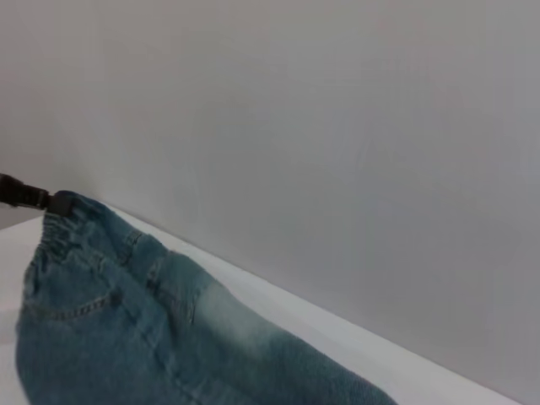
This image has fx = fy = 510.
Which one is less deep in the scene, the plain grey wall seen at column 337, row 126 or the spot at column 481, row 104? Answer in JSON.
Answer: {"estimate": "spot at column 481, row 104"}
Judging from the image, how far is the plain grey wall seen at column 337, row 126 from the spot at column 498, row 270? (in millimeters) Answer in JSON.
Answer: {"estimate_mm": 176}
Give me the depth of the spot at column 204, row 184. (in millimeters) Answer in JSON.
Answer: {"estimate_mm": 641}
Between the spot at column 386, row 197 and the spot at column 171, row 121, which is nearer the lens? Answer in JSON.
Answer: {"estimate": "spot at column 386, row 197"}
distance from camera to the spot at column 299, row 124? (in millimeters) Answer in JSON.
Answer: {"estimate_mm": 485}
Which one is closer to the lens, the spot at column 324, row 326 or the spot at column 498, row 270, in this image? Answer in JSON.
Answer: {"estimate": "spot at column 498, row 270"}
